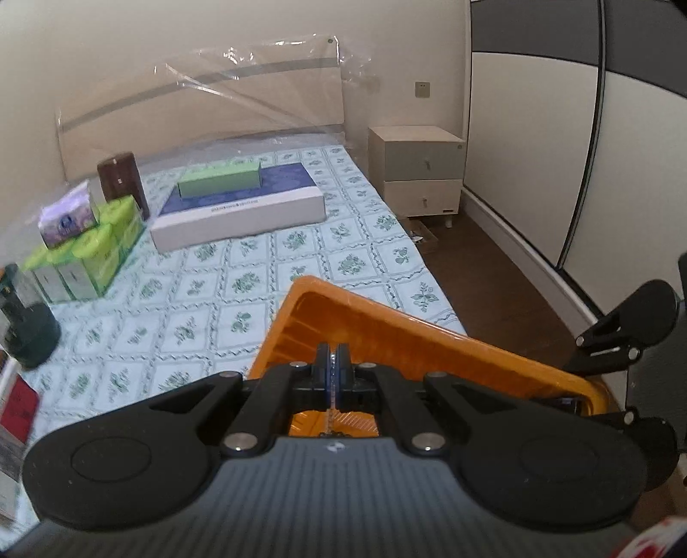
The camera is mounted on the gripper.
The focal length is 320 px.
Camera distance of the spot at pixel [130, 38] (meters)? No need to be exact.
0.99 m

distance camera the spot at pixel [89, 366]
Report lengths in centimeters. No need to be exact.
35 cm

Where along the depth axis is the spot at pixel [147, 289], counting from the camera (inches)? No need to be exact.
19 in

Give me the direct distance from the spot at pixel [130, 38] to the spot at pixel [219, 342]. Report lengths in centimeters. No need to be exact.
161 cm

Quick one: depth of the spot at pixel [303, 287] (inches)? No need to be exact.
10 in

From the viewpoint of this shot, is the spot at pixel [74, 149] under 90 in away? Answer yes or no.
yes

